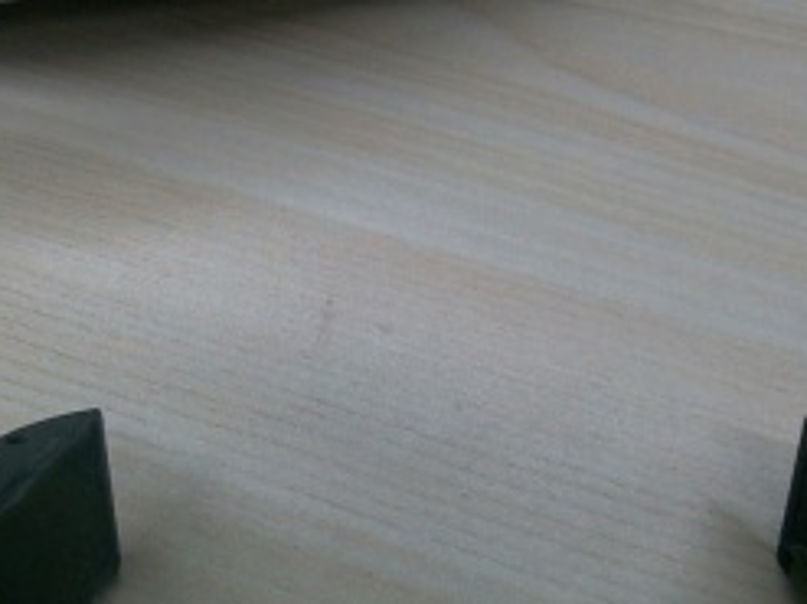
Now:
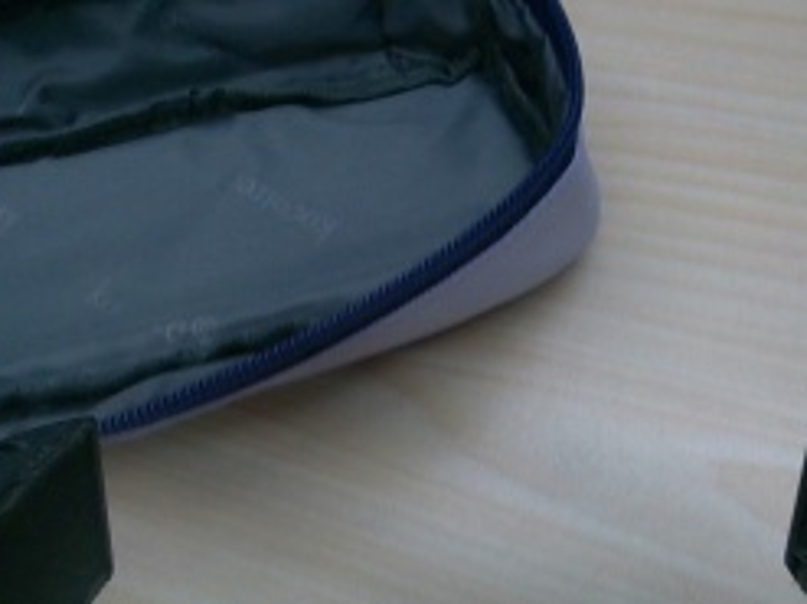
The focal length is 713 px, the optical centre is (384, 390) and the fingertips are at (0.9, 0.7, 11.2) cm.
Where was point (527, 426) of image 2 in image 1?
[622, 46]
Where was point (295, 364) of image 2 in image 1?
out of view
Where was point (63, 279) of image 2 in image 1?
out of view
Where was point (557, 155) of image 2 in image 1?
out of view
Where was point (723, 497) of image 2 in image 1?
out of view
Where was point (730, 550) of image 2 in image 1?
out of view
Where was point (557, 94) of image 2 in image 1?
out of view
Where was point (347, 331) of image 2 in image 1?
out of view
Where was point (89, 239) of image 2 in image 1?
out of view
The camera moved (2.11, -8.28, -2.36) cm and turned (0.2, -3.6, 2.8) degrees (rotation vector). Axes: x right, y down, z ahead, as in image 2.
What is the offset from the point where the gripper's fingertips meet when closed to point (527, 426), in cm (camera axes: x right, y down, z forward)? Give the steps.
Same point in image 1: (622, 46)
Lens distortion: small
With the camera's turn undone = (622, 46) rotated by (-0.2, 3.6, -2.8) degrees = (655, 29)
Disparity in y = 29 − 426 = -397 px
Pixels from centre = 29 − 390 = -361 px
Depth = (focal length × move down − pixels from centre × move ahead) / disparity = (713 × (-8.28) − (-361) × (-2.36)) / (-397) = (-5903.64 − 851.96) / (-397) = -6755.6 / (-397) = 17.0 cm
Right of the camera = (x − centre x) × depth / focal length = (527 − 384) × 17.0 / 713 = 3.4 cm
Down from the camera = (y − centre y) × depth / focal length = (426 − 390) × 17.0 / 713 = 0.9 cm
From the fingertips = (right, down, depth) − fingertips = (3.4, 0.9, 17.0) − (0.9, 0.7, 11.2) = (2.5, 0.2, 5.8) cm
If I closed now, would that point be between the fingertips? no
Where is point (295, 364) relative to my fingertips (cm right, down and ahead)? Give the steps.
Same point in image 1: out of view, so can't triangulate
Depth ≈ 14.6 cm
Right of the camera = (x − centre x) × depth / focal length = (295 − 384) × 14.6 / 713 = -1.8 cm
Down from the camera = (y − centre y) × depth / focal length = (364 − 390) × 14.6 / 713 = -0.5 cm
From the fingertips = (right, down, depth) − fingertips = (-1.8, -0.5, 14.6) − (0.9, 0.7, 11.2) = (-2.7, -1.2, 3.4) cm
If I closed now, would that point be between the fingertips? no
